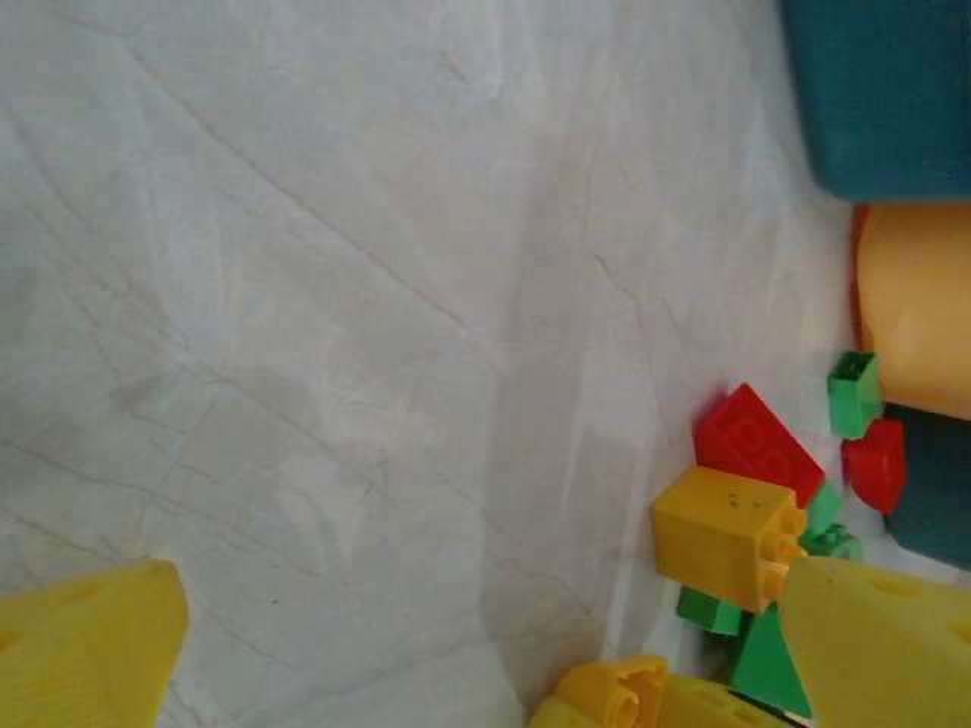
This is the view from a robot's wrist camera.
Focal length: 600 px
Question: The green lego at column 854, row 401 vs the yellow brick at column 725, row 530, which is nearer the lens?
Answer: the yellow brick

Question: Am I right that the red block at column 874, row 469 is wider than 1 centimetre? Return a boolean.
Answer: true

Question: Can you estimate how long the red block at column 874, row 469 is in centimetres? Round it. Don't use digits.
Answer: five centimetres

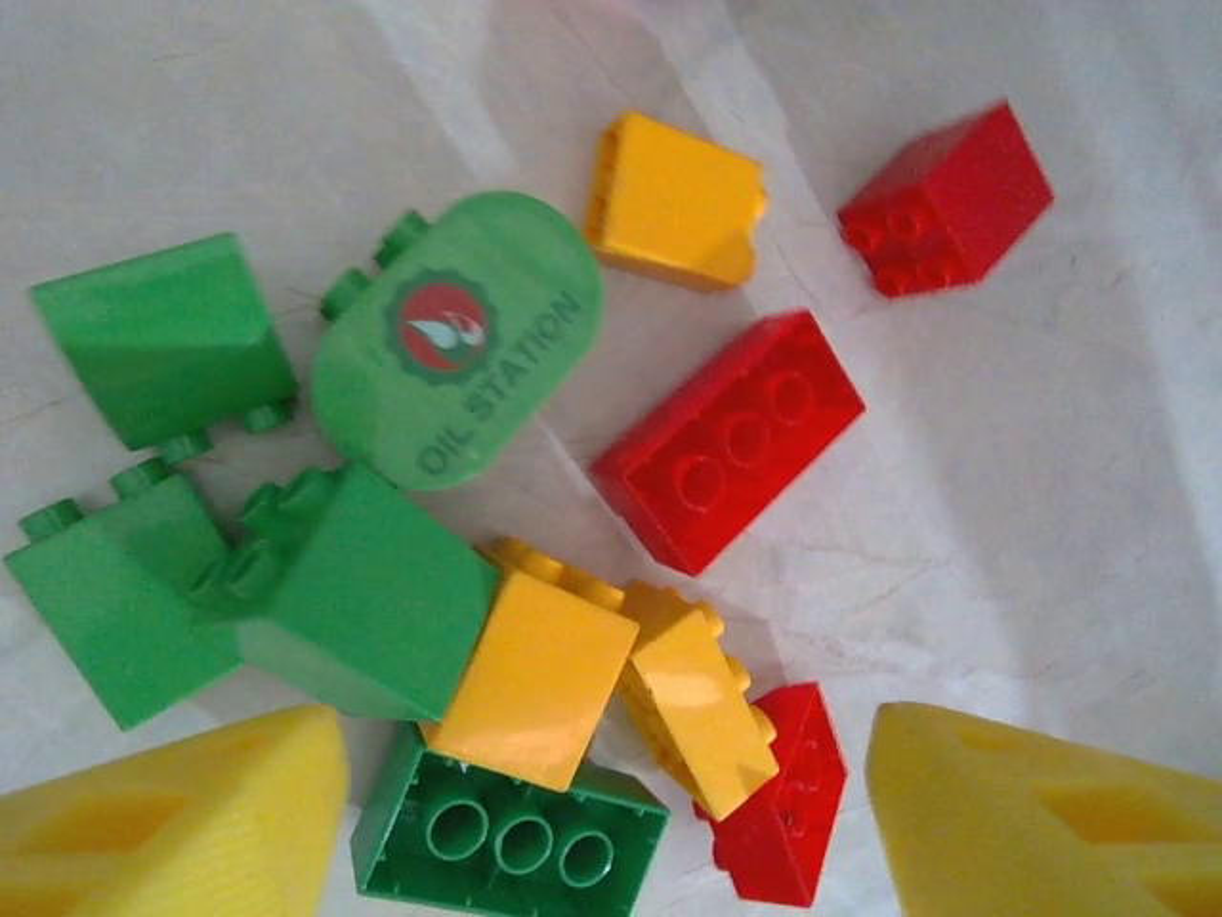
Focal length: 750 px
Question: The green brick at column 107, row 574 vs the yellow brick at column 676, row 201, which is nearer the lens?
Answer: the green brick

